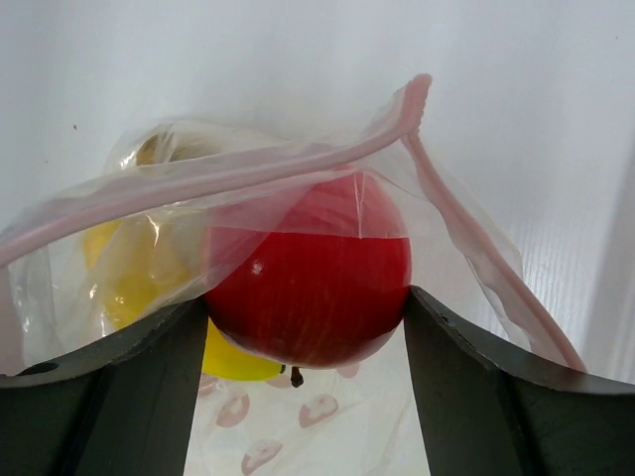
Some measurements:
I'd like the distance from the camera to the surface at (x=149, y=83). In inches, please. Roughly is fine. 12
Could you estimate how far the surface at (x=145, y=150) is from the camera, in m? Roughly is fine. 0.30
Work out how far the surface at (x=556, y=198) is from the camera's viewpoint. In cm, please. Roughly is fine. 24
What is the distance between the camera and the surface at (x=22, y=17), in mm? 328
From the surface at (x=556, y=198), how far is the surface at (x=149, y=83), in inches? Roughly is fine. 12
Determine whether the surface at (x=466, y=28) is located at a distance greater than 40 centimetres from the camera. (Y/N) N
